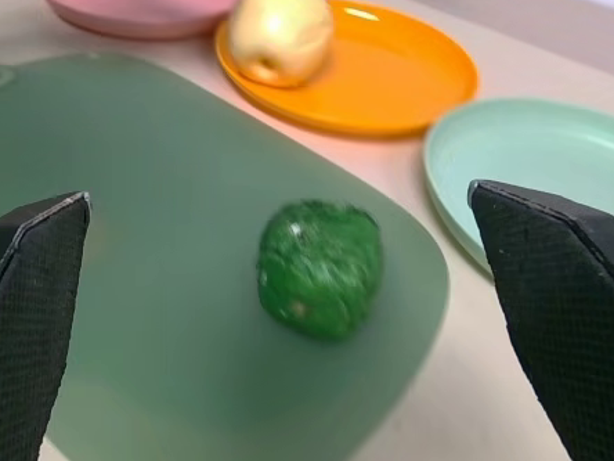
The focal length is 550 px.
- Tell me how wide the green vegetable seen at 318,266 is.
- 49 millimetres
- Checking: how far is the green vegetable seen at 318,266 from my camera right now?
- 209 millimetres
